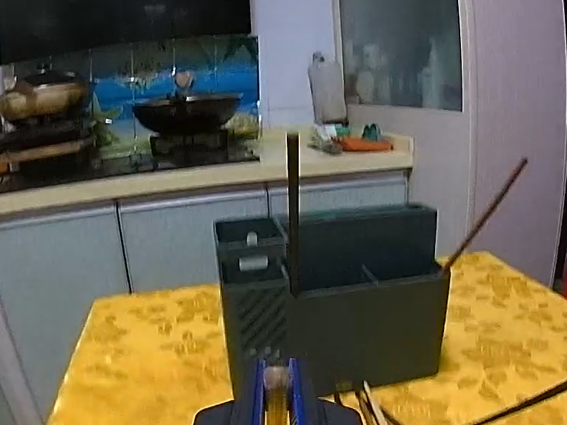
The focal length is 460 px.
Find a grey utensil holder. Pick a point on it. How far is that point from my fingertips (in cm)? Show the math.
Where the fingertips would meet: at (269, 379), depth ≈ 13.1 cm
Grey utensil holder: at (367, 311), depth ≈ 39.5 cm
Forward = object depth − fingertip depth = 39.5 − 13.1 = 26.4 cm
Right of the fingertips ≈ 8.6 cm
Down from the fingertips ≈ 1.0 cm
Distance = √(forward² + right² + down²) = √(26.4² + 8.6² + 1.0²) = 27.8 cm
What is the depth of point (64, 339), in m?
1.12
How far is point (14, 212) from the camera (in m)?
0.99
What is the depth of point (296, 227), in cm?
33.9
